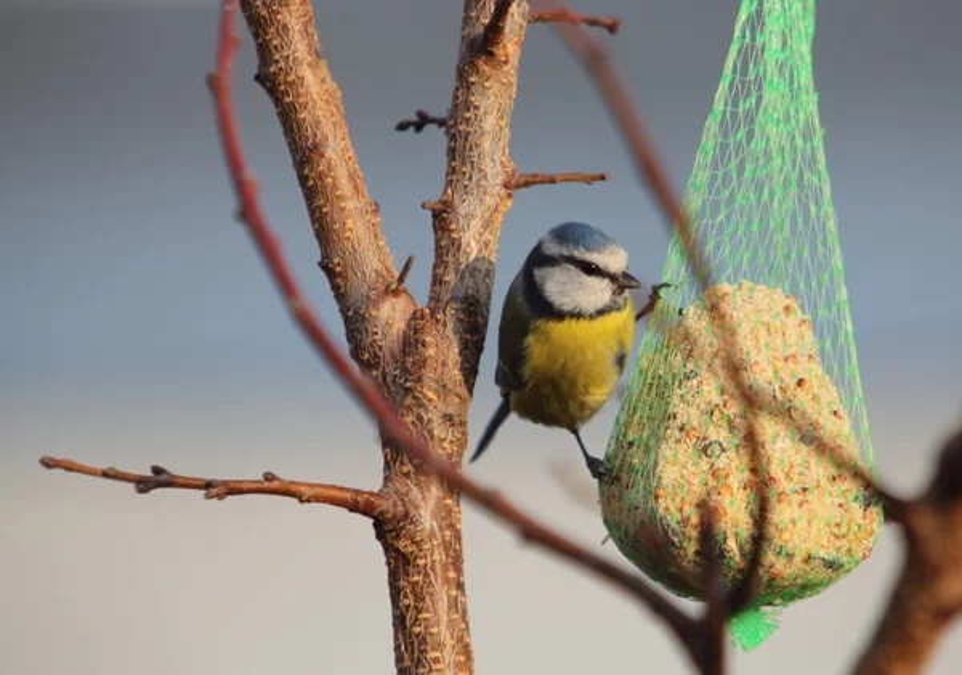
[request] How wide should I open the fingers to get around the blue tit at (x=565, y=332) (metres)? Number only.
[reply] 0.048
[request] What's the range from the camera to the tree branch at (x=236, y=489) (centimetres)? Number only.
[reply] 48.8
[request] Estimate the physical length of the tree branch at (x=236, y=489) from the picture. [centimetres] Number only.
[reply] 9.8
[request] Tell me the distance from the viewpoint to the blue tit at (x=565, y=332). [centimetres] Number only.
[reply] 68.6
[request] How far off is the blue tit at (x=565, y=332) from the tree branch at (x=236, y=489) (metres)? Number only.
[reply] 0.223
